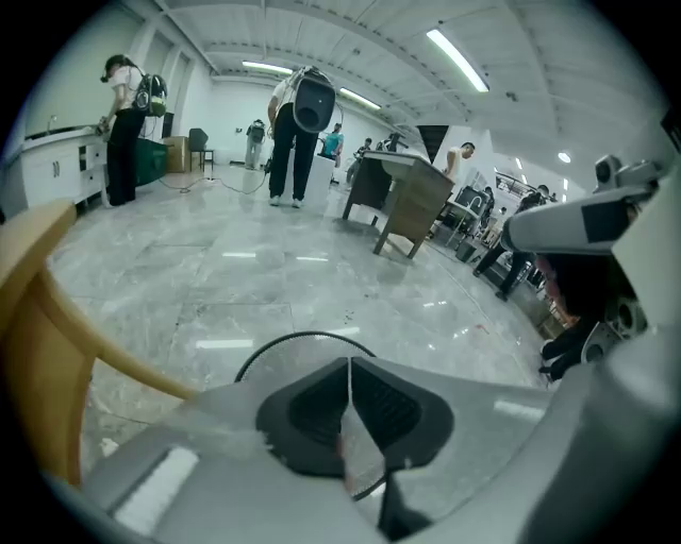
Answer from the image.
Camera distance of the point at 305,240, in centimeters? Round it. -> 103 centimeters
